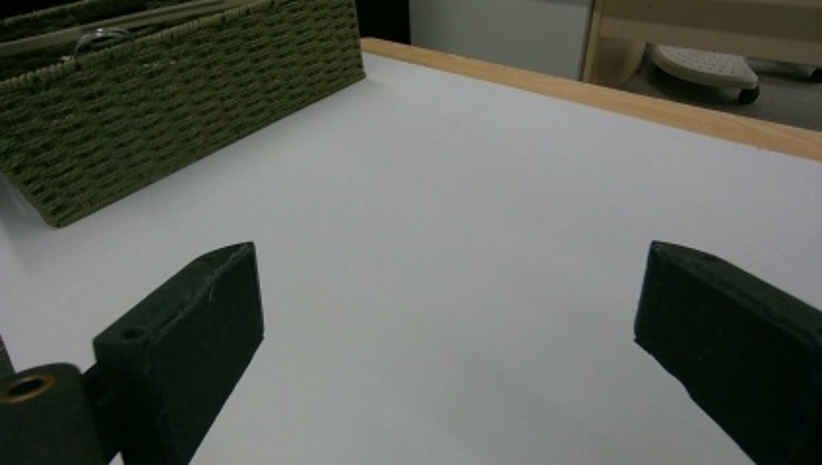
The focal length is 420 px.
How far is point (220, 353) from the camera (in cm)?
7.6
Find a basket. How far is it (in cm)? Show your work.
Position in the image: (119, 113)
Edge pixels: (158, 31), (201, 158)
Apparent size = √((201 − 158)² + (158 − 31)²) = 134 px
True size ≈ 11.8 cm
Distance from the camera = focal length × true size / apparent size = 420 × 11.8 / 134 = 37.0 cm
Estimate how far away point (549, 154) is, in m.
0.377
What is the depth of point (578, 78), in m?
1.454
